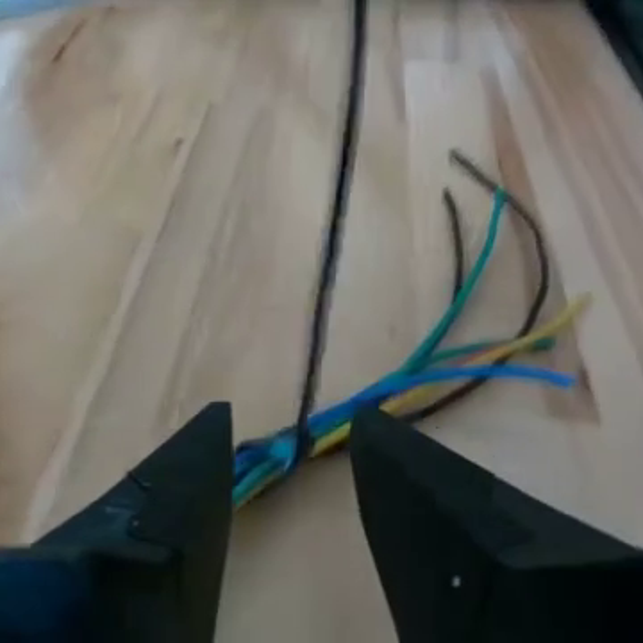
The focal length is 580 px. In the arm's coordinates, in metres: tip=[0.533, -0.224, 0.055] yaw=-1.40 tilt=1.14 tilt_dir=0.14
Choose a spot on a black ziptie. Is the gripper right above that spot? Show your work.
Black ziptie: at (334, 233)
Going straight down, the gripper lands at: (274, 523)
Gap right in the image ~ 0.024 m
Gap up in the image ~ 0.104 m
Image right, in the arm's axes = (cos(yaw), sin(yaw)) = (cos(-1.40), sin(-1.40)) = (0.170, -0.985)
Image up, in the arm's axes = (-sin(yaw), cos(yaw)) = (0.985, 0.170)
Move = gap right * image right + gap up * image up = 0.024 * (0.170, -0.985) + 0.104 * (0.985, 0.170) = (0.107, -0.006) m
Goal = tip + move = (0.533, -0.224) + (0.107, -0.006) = (0.640, -0.230) m
Length of the move = sqrt(0.107**2 + (-0.006)**2) = 0.107 m
Lined up (within 0.02 m)? 0.107 >= 0.02, so no
